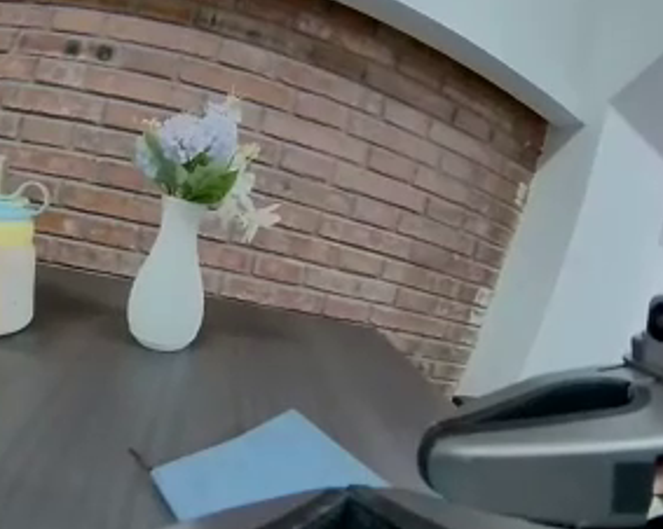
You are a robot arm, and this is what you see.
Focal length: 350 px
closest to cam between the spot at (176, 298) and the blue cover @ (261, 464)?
blue cover @ (261, 464)

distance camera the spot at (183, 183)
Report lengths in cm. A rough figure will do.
40

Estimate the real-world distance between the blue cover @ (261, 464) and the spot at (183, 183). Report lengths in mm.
319

